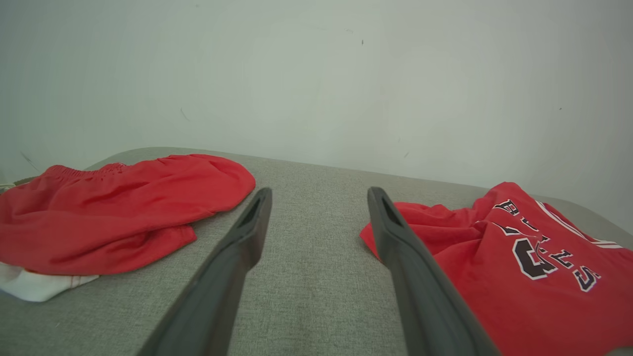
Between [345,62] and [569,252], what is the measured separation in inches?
19.86

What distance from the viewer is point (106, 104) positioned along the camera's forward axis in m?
0.545

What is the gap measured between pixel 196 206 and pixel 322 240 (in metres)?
0.139

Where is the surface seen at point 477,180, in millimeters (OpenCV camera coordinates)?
(459, -22, 654)

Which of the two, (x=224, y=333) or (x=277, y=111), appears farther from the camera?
(x=277, y=111)

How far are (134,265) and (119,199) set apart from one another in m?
0.107

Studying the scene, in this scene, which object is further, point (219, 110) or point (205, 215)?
point (219, 110)

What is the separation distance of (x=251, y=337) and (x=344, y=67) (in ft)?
1.760

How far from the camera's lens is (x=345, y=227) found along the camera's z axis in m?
0.283

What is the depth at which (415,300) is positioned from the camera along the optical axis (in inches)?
2.41

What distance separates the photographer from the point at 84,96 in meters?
0.535

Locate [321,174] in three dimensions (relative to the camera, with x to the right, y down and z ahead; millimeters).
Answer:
(10, -25, 412)

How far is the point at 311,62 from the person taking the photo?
1.711 ft

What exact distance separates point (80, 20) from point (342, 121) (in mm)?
618

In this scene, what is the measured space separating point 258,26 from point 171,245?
1.585 feet

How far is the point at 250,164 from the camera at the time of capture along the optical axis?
0.407 m

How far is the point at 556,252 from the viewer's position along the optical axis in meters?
0.263

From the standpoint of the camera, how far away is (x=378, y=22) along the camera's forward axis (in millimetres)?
490

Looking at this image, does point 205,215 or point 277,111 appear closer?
point 205,215

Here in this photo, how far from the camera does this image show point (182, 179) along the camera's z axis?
284mm

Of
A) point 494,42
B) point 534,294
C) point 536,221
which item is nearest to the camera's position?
point 534,294

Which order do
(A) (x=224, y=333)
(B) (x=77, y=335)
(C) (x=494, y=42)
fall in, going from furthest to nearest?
(C) (x=494, y=42) → (B) (x=77, y=335) → (A) (x=224, y=333)

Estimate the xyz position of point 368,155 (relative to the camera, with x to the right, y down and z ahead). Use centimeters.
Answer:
(14.0, -8.6, 62.1)
